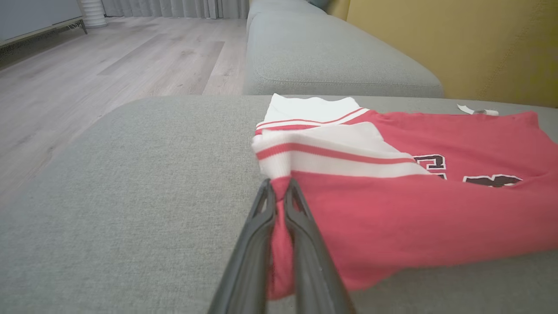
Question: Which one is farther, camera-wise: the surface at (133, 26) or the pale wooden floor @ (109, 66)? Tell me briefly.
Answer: The surface at (133, 26) sits farther back.

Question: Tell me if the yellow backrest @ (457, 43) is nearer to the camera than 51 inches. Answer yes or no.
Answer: Yes

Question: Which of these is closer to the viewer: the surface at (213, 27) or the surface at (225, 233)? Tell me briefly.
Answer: It's the surface at (225, 233).

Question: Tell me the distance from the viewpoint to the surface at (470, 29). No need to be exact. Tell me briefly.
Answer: Looks like 21 inches.

